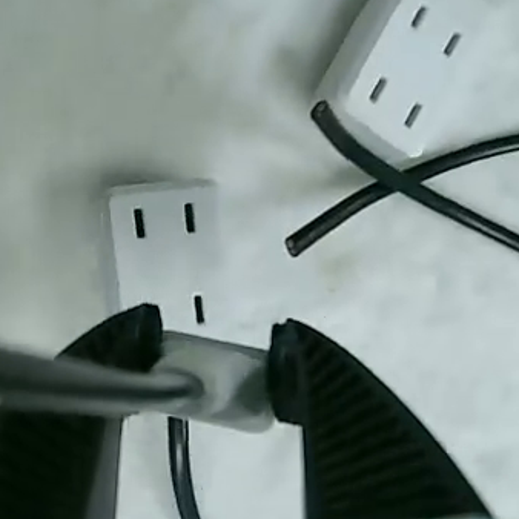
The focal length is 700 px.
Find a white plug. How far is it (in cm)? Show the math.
Position in the image: (401, 74)
Opposite edges: (359, 15), (470, 89)
Apparent span = √((470 - 359)² + (89 - 15)²) = 133 px
True span ≈ 3.7 cm
Depth = focal length · true span / apparent span = 700 · 3.7 / 133 = 19.5 cm
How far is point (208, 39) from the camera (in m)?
0.193
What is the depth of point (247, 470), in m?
0.193
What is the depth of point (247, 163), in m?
0.195
